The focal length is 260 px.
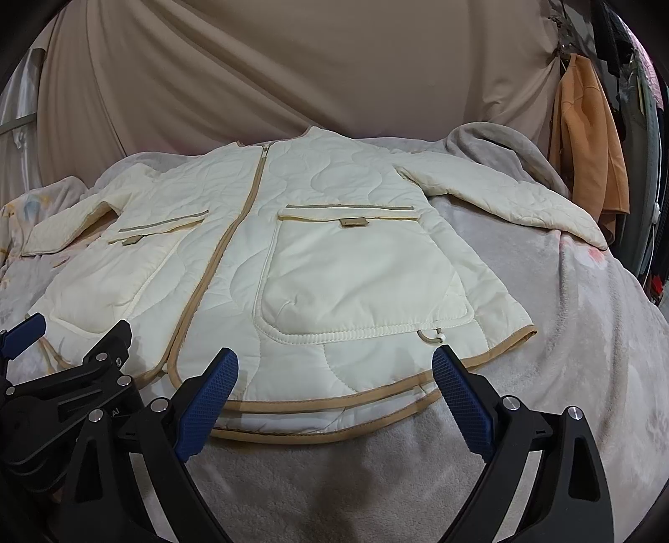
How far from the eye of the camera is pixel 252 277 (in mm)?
185

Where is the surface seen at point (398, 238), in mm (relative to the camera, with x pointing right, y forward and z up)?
(56, 227, 38)

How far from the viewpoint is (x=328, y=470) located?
103 mm

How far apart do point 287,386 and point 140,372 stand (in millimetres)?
95

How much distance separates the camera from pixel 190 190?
1.163ft

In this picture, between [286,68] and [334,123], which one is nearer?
[286,68]

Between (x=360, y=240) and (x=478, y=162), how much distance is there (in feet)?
1.39

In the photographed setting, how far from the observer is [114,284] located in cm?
17.6

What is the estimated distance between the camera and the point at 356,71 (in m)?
0.43

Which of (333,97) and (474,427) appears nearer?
(474,427)

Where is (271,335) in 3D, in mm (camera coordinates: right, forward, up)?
(-38, 144, -32)

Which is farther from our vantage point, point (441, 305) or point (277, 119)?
point (277, 119)

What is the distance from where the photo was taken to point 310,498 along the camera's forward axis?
0.300 ft

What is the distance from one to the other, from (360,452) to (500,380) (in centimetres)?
10.2

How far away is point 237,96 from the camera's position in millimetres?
437

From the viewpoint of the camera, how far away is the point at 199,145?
20.09 inches

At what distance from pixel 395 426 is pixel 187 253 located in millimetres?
221

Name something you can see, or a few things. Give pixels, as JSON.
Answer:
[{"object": "orange garment", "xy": [590, 142]}, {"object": "grey-pink blanket", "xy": [606, 355]}]
